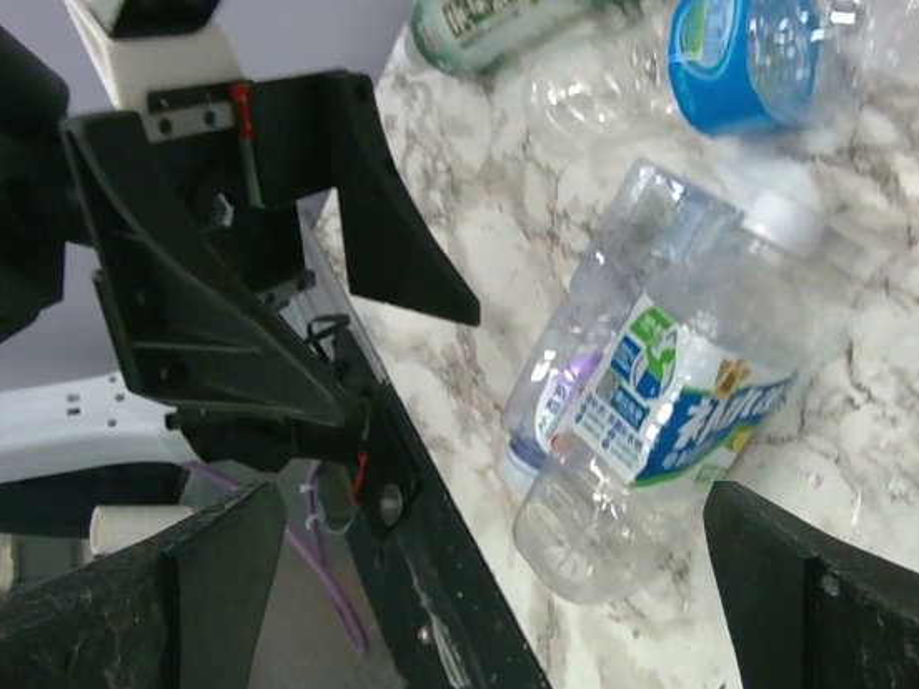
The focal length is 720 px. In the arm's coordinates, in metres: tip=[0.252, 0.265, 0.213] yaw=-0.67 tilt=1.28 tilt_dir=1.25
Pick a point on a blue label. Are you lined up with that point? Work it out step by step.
Blue label: pixel (706, 84)
Going straight down, the gripper lands at: (895, 530)
Gap right in the image ≈ -0.030 m
Gap up in the image ≈ 0.188 m
Image right, in the arm's axes = (cos(yaw), sin(yaw)) = (cos(-0.67), sin(-0.67)) = (0.784, -0.621)
Image up, in the arm's axes = (-sin(yaw), cos(yaw)) = (0.621, 0.784)
Move = gap right × image right + gap up × image up = -0.030 × (0.784, -0.621) + 0.188 × (0.621, 0.784) = (0.093, 0.166) m
New position = tip + move = (0.252, 0.265) + (0.093, 0.166) = (0.345, 0.431) m
Length of the move = √(0.093² + 0.166²) = 0.190 m
Lined up (within 0.02 m)? 0.190 ≥ 0.02, so no
